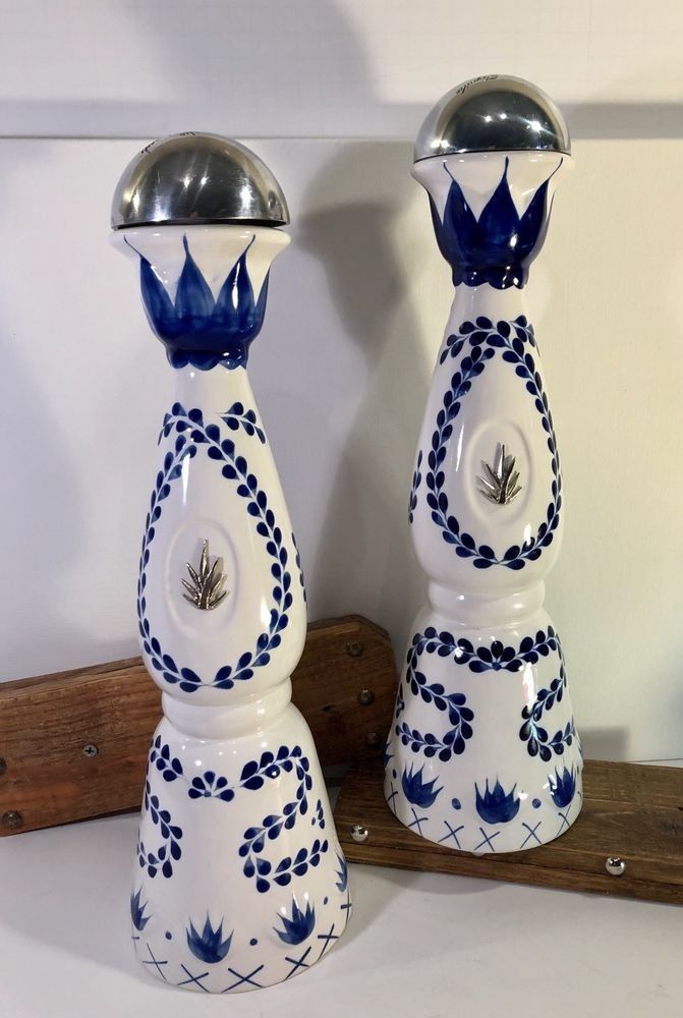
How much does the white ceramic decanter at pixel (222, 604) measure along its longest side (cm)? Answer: about 34.2 cm
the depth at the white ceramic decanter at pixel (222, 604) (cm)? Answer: about 57.4 cm
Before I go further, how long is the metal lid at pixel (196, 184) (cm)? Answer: about 6.1 cm
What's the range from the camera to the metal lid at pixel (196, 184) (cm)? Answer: about 54.2 cm
